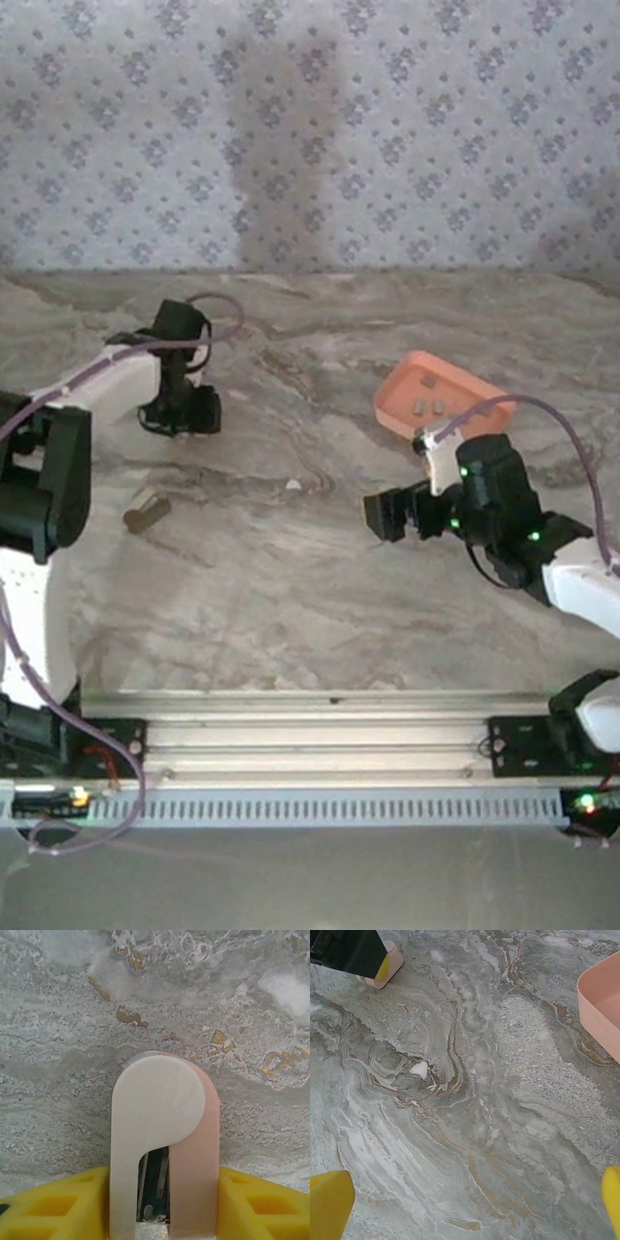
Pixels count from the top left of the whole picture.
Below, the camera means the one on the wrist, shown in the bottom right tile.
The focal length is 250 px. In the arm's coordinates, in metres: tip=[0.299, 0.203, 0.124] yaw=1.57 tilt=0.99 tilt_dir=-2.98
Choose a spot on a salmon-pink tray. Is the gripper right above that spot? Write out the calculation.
Salmon-pink tray: at (619, 1039)
Spot straight below the gripper: (513, 1205)
Gap right in the image ≈ 0.092 m
Gap up in the image ≈ 0.102 m
Image right, in the arm's axes = (cos(yaw), sin(yaw)) = (cos(1.57), sin(1.57)) = (0.001, 1.000)
Image up, in the arm's axes = (-sin(yaw), cos(yaw)) = (-1.000, 0.001)
Move = gap right · image right + gap up · image up = 0.092 · (0.001, 1.000) + 0.102 · (-1.000, 0.001) = (-0.102, 0.092) m
Goal = tip + move = (0.299, 0.203) + (-0.102, 0.092) = (0.197, 0.295) m
Distance to move = √((-0.102)² + 0.092²) = 0.137 m
Lined up (within 0.02 m)? 0.137 ≥ 0.02, so no
